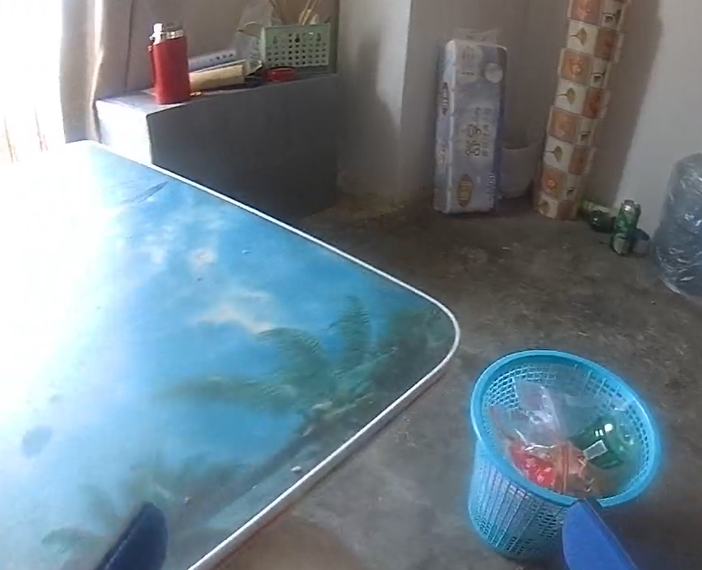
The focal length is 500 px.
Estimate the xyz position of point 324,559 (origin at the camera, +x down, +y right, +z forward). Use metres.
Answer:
(0.104, -0.011, 0.170)

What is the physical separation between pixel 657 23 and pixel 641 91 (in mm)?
247

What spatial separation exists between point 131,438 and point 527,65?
5.801 feet

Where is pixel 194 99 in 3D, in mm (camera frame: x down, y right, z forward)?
(-425, -345, 1028)

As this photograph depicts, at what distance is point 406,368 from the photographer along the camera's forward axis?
0.239 meters

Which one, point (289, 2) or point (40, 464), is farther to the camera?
point (289, 2)

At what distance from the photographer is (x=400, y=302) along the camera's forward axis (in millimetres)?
285

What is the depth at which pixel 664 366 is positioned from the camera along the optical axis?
0.951 m

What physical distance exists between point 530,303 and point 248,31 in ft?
3.274

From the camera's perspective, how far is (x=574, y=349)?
3.232ft

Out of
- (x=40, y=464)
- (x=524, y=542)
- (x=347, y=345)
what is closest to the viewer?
(x=40, y=464)

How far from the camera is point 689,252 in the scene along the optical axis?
46.12 inches

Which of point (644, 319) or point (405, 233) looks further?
point (405, 233)

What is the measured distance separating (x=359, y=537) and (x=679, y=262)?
1.171 m

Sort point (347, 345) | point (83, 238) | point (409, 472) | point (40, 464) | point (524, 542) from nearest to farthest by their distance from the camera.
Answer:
point (40, 464)
point (347, 345)
point (83, 238)
point (524, 542)
point (409, 472)

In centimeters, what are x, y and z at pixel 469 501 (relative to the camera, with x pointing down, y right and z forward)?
(30.0, 16.8, 63.9)

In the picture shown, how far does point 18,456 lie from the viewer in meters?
0.179

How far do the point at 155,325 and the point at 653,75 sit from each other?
162.2 cm

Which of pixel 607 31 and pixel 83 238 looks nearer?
pixel 83 238

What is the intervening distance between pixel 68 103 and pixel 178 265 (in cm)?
115.7

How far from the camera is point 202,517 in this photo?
0.166 m

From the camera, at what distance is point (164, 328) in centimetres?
25.7

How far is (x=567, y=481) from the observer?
0.493 m
